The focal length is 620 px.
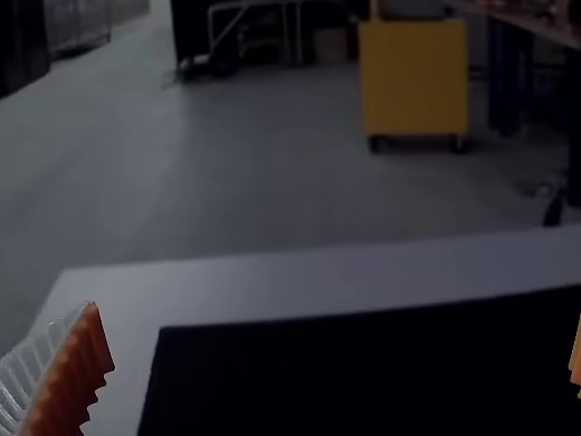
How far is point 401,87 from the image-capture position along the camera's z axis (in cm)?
382.1

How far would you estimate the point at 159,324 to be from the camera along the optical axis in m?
0.963

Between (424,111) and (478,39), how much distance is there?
5.075ft

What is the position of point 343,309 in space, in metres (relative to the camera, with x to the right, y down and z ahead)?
(0.083, 0.143, 0.962)

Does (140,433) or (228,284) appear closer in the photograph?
(140,433)

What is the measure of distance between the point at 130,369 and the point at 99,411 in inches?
4.01

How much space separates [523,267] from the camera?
1.021m

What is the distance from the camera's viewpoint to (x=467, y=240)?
3.763 feet

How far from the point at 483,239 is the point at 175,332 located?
23.87 inches

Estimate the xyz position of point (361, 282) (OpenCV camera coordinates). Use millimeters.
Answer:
(119, 109, 1038)

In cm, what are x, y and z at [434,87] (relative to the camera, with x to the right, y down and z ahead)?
(90.6, -83.3, 378.7)

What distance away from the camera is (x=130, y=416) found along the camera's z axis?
0.749m

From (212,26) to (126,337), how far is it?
587.7 cm

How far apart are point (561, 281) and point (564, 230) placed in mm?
222

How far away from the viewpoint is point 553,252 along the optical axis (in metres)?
1.066

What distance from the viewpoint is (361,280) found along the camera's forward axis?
104.3 cm

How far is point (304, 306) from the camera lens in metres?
0.978

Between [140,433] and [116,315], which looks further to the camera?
[116,315]

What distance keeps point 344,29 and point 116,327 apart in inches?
224.27

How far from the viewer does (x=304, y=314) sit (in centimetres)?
95.5
